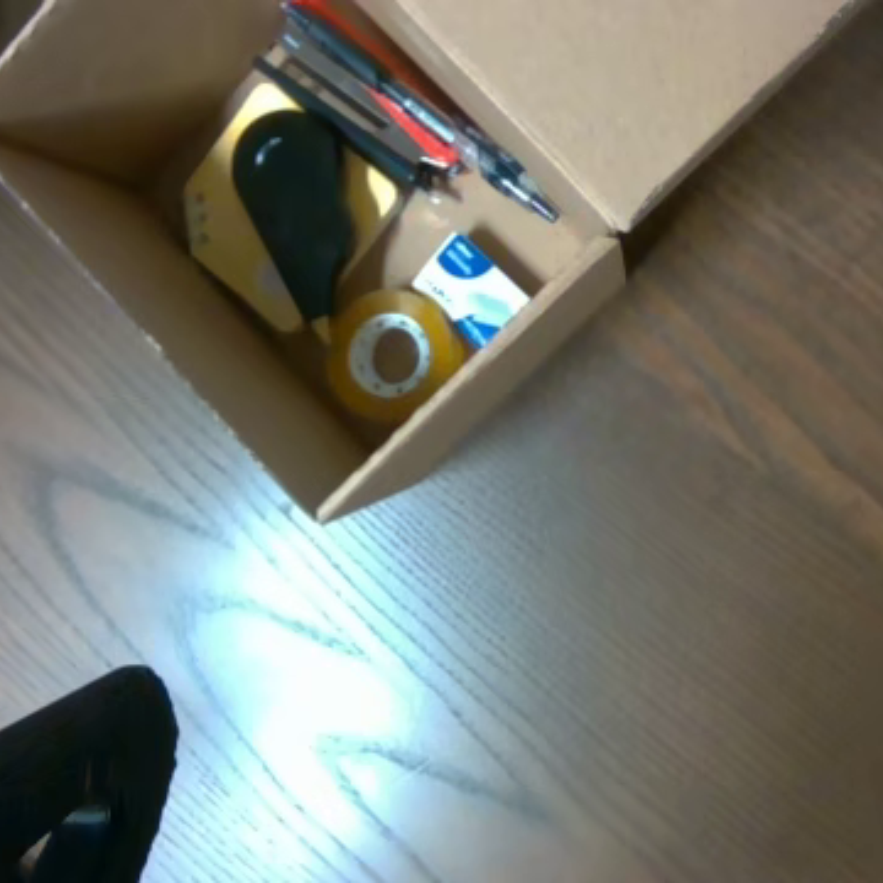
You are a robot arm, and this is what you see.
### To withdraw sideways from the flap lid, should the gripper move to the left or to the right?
left

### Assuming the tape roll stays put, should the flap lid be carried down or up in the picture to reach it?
down

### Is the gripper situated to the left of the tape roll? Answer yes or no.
no

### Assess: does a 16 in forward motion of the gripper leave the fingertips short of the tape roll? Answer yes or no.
no

